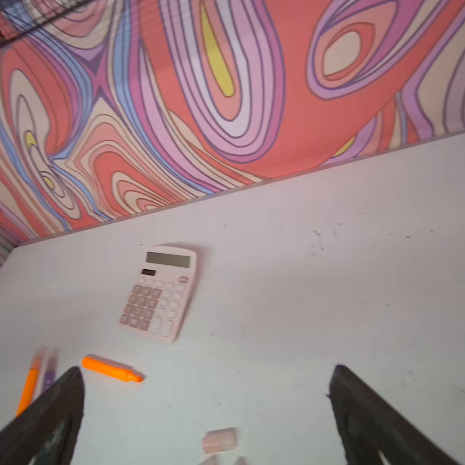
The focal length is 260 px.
Sorting the image centre and the pale calculator by x ascending, which comes first, the centre or the object?
the object
Does dragging the pale calculator leftward take it away from the middle of the image?
yes
